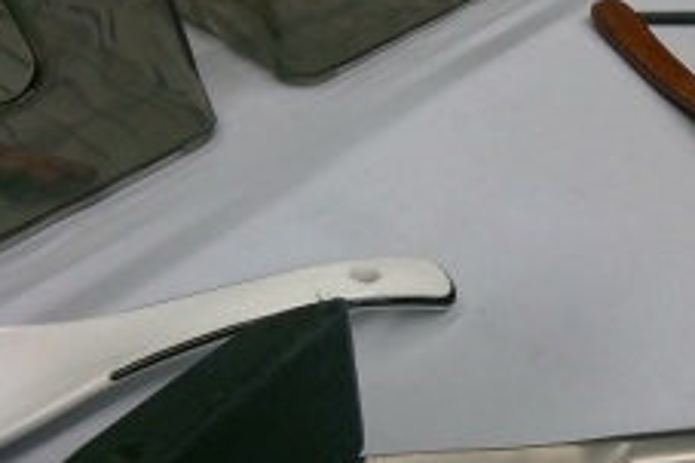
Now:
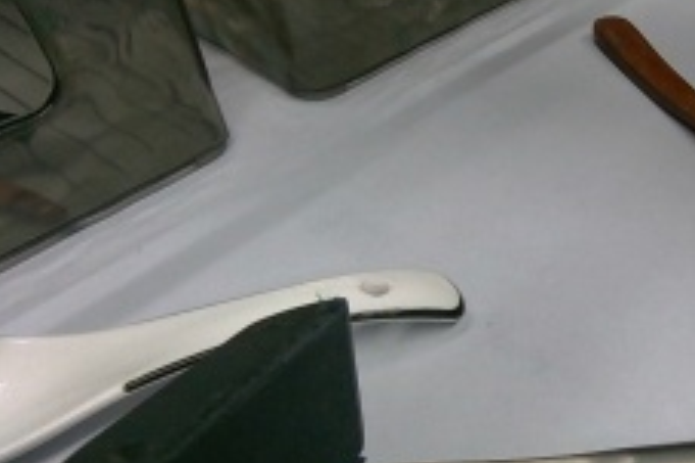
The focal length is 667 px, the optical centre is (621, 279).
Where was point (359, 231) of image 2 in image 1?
[350, 218]
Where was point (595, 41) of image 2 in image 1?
[592, 24]
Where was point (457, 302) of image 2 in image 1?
[449, 289]
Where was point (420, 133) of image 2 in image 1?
[412, 119]
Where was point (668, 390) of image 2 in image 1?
[662, 378]
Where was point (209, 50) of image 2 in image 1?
[195, 34]
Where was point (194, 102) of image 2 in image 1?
[180, 87]
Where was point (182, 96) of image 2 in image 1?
[168, 81]
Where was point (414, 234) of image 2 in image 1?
[406, 221]
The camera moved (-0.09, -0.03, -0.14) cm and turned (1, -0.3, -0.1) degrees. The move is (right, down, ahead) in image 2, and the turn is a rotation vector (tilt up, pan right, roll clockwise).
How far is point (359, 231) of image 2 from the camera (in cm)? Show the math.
Same point in image 1: (350, 218)
Lens distortion: small
With the camera's turn undone = (350, 218) rotated by (-1, 0.3, 0.1) degrees = (355, 229)
Disparity in x = 355 - 359 = -4 px, too small to triangulate
Depth by eye ~ 17.8 cm
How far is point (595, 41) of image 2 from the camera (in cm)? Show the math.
Same point in image 1: (592, 24)
Lens distortion: small
With the camera's turn undone = (592, 24) rotated by (-1, 0.3, 0.1) degrees = (596, 37)
Disparity in y = 37 - 41 = -4 px, too small to triangulate
Depth by eye ~ 25.9 cm
